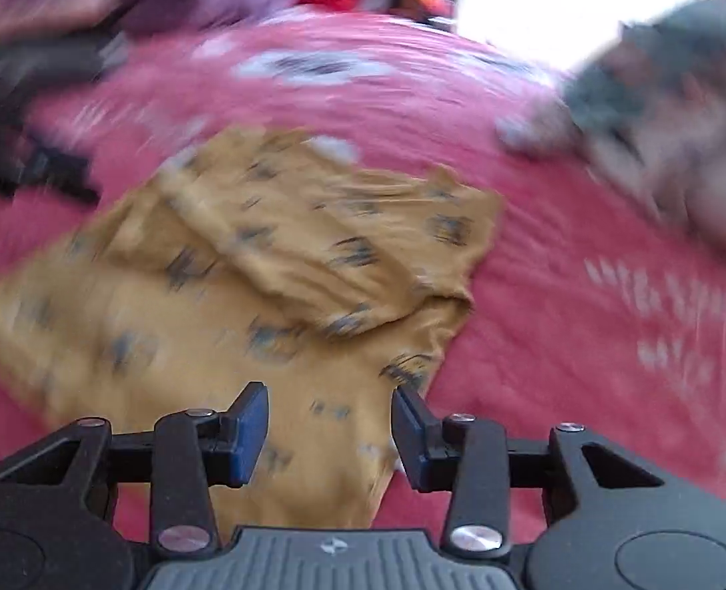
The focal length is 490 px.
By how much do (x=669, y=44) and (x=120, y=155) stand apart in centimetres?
62.7

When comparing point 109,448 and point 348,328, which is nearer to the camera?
point 109,448

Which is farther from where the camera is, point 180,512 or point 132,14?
point 132,14

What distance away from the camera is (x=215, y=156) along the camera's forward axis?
17.10 inches

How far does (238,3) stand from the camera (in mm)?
867

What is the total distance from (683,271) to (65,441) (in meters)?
0.464

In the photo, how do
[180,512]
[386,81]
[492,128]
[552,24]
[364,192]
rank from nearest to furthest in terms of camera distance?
[180,512] < [364,192] < [492,128] < [386,81] < [552,24]

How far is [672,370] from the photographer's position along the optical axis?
0.960 feet

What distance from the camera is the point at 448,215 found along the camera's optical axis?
1.259ft

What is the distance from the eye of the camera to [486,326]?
12.26 inches

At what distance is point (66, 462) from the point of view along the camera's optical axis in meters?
0.076

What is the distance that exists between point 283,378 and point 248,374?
19 mm

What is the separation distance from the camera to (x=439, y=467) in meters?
0.091

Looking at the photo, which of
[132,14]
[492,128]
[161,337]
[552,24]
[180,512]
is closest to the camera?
[180,512]

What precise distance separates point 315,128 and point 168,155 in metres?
0.154

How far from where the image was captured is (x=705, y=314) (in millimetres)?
338

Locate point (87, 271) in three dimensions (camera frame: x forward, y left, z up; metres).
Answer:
(0.300, 0.186, 0.014)

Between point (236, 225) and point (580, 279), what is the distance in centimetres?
26.5

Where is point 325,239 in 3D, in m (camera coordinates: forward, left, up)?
(0.354, 0.027, 0.040)

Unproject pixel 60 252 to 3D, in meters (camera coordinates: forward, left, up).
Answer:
(0.310, 0.218, 0.029)

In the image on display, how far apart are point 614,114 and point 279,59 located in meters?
0.514

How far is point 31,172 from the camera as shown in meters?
0.243

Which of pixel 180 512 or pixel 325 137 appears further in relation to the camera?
pixel 325 137
